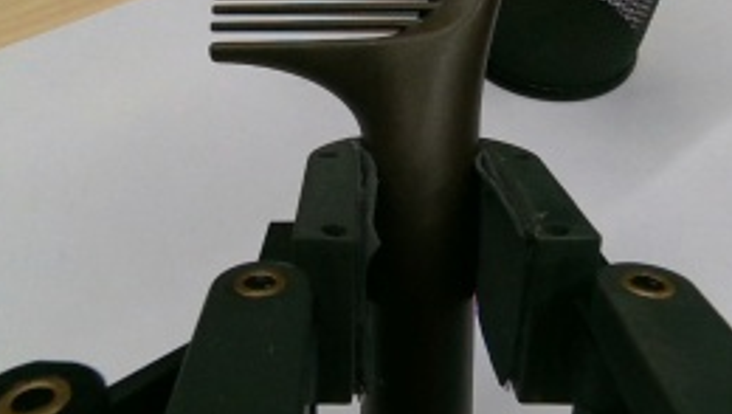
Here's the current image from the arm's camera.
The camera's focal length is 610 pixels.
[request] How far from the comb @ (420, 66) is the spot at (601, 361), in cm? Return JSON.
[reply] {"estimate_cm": 5.2}
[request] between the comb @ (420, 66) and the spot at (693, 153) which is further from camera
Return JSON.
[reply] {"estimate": "spot at (693, 153)"}
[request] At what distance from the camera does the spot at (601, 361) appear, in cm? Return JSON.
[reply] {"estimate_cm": 7.3}
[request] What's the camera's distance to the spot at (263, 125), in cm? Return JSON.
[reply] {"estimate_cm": 25.6}
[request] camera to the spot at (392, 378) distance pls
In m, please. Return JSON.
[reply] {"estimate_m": 0.100}
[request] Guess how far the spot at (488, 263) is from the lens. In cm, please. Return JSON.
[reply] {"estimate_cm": 9.5}
